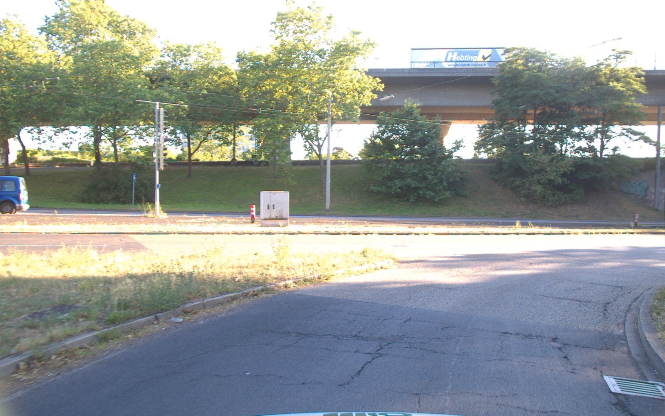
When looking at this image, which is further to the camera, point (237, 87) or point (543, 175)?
point (237, 87)

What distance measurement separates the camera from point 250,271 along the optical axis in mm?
10420

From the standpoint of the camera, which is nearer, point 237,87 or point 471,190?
point 471,190

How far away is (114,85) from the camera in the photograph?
149 ft

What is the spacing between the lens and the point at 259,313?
303 inches

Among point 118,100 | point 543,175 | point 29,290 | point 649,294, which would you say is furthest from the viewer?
point 543,175

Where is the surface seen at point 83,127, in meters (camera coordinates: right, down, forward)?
(-18.87, -5.44, 41.53)

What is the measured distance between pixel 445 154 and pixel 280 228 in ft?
122

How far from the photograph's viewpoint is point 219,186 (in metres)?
55.8

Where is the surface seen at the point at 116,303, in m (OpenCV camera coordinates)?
(-2.77, 1.18, 7.02)

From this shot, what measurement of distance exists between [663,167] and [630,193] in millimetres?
3812

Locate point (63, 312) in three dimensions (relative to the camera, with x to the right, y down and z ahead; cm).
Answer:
(-313, 117, 636)

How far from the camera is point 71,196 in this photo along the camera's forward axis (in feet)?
157

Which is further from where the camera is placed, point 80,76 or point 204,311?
point 80,76

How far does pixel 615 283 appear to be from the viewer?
39.5ft

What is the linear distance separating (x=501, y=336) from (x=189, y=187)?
166ft

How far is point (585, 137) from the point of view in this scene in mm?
52099

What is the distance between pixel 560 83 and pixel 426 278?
48188 millimetres

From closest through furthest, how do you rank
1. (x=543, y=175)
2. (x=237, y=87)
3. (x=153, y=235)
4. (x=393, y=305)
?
(x=393, y=305), (x=153, y=235), (x=543, y=175), (x=237, y=87)

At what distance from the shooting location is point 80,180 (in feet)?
185

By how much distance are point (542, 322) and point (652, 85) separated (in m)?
67.4

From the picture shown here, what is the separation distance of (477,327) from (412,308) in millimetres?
1347

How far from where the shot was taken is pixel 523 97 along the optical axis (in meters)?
58.1
